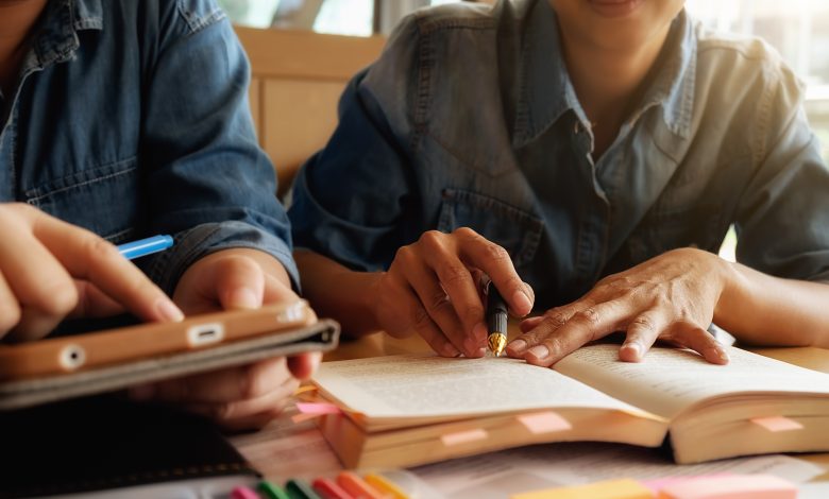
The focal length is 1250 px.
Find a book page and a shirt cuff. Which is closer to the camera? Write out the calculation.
Book page: at (454, 388), depth ≈ 61.8 cm
Shirt cuff: at (210, 244), depth ≈ 71.2 cm
Comparison: 61.8 < 71.2
Closer: book page
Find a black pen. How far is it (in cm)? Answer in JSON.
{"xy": [495, 321], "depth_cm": 68.9}
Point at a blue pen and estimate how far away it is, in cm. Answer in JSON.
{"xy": [145, 246], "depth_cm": 69.2}
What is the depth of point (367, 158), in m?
0.932
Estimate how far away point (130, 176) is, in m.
0.794
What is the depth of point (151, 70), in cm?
79.6
